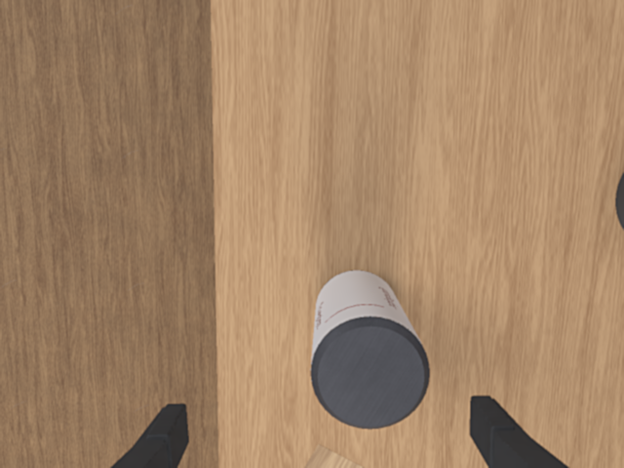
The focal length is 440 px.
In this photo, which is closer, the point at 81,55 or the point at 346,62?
the point at 346,62

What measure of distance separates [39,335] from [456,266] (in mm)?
1078

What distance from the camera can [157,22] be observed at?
37.45 inches

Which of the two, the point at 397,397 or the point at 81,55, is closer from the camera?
the point at 397,397

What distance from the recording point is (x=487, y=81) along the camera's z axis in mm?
330

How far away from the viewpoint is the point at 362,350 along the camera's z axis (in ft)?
0.773

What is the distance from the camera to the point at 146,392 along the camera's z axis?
42.23 inches

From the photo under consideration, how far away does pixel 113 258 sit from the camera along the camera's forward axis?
1028mm

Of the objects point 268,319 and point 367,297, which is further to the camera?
point 268,319

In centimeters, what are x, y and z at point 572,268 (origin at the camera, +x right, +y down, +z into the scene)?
(20.8, 2.8, 34.8)

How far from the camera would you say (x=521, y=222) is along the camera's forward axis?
34.4cm

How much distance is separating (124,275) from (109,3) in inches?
23.85

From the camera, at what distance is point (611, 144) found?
334 millimetres

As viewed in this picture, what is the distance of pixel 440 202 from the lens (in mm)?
344

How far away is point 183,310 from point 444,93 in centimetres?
86.6

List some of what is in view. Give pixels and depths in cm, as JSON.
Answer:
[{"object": "can", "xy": [366, 353], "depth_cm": 23.6}]

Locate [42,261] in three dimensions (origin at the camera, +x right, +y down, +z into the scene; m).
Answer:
(-0.640, 0.066, 1.035)

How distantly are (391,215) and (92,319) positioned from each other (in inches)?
37.27
